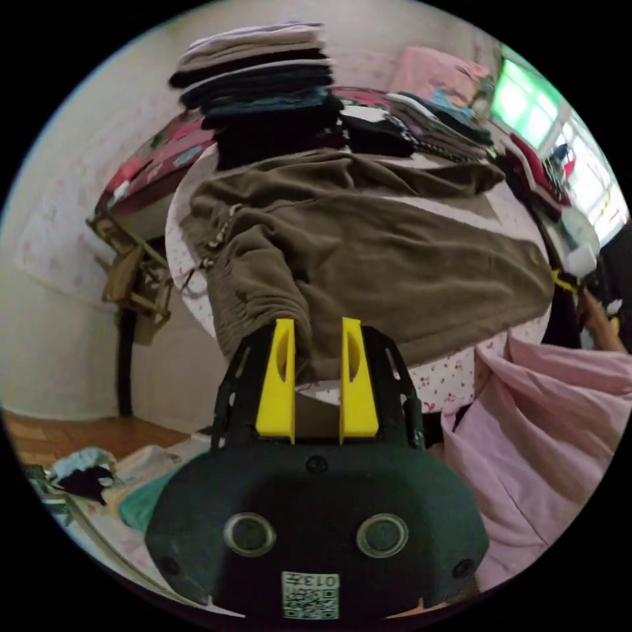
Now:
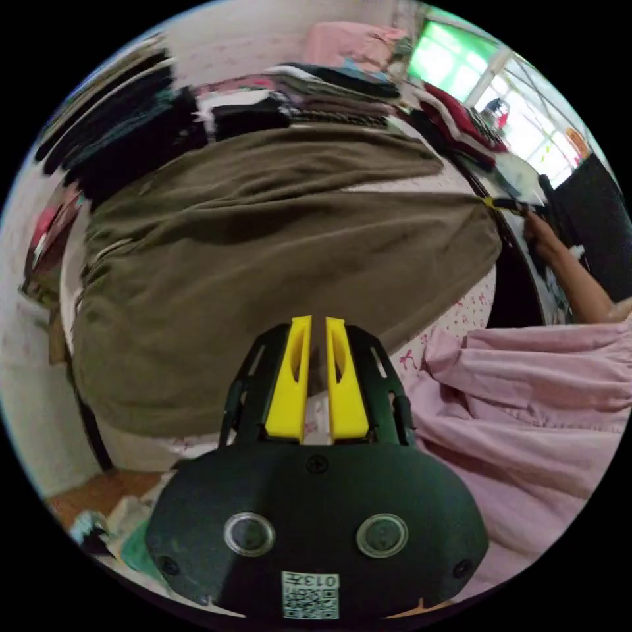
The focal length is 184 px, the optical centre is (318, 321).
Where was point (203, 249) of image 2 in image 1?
[371, 229]
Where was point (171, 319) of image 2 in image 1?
[341, 269]
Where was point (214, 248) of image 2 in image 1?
[379, 232]
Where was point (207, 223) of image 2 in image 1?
[374, 213]
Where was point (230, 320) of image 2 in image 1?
[389, 283]
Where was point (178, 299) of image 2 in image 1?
[350, 257]
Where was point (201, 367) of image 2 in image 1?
[361, 309]
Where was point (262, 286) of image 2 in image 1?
[411, 267]
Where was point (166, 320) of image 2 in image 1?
[336, 269]
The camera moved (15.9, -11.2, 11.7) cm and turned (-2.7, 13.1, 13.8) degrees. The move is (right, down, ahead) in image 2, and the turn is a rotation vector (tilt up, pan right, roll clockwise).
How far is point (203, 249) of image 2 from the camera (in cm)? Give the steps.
Same point in image 1: (371, 229)
Lens distortion: too large to triangulate
Depth ≈ 24.3 cm
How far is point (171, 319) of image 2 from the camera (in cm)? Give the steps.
Same point in image 1: (341, 269)
Lens distortion: too large to triangulate
Depth ≈ 22.5 cm
